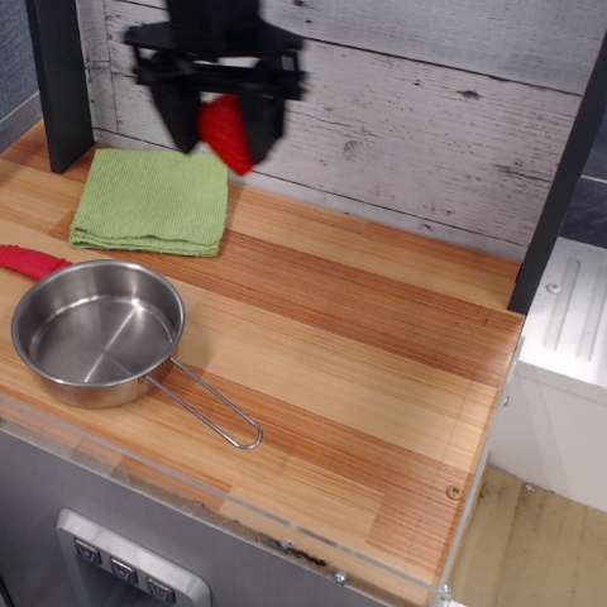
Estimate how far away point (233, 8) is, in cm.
37.1
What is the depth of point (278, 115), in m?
0.412
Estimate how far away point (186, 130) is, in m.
0.427
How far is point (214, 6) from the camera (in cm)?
35.5
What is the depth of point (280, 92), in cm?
38.1
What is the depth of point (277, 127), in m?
0.418
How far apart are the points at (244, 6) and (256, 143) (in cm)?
6.7
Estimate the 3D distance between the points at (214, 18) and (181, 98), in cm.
6.2
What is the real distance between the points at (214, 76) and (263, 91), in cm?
3.3
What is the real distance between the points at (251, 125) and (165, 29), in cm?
6.7
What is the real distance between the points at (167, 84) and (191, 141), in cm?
4.3
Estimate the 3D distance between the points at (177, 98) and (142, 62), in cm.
2.7
